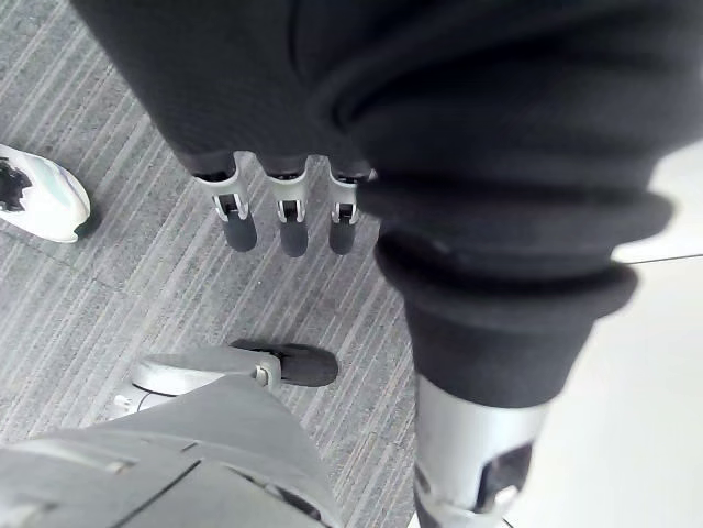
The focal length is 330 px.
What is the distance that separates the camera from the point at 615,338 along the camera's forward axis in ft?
1.568

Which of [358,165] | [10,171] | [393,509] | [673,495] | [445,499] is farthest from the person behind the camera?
[393,509]

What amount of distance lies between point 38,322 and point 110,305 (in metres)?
0.106

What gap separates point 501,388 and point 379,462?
62.8cm

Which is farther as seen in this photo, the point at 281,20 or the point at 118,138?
the point at 118,138

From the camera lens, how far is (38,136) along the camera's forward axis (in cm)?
51.0

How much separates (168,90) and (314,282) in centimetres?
51.5

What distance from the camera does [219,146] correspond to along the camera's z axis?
76 mm

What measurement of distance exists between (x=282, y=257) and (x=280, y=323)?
0.112 metres

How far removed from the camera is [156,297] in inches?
21.44

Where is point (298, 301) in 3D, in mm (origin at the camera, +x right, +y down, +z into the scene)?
(-108, 49, 569)

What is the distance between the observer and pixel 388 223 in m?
0.068

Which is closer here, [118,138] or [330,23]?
[330,23]

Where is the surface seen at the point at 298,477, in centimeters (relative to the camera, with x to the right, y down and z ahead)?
(-2.8, 9.2, 15.1)

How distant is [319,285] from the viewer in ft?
1.883

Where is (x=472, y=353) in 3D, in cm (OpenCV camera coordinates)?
(2.3, 1.7, 6.9)

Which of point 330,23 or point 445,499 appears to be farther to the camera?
point 445,499

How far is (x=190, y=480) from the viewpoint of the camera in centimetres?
11.9

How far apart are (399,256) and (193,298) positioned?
1.846 ft

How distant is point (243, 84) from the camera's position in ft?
0.189

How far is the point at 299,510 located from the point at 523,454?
0.299ft

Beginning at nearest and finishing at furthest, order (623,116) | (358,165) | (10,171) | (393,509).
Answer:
(623,116)
(358,165)
(10,171)
(393,509)

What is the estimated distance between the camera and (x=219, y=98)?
0.203 ft
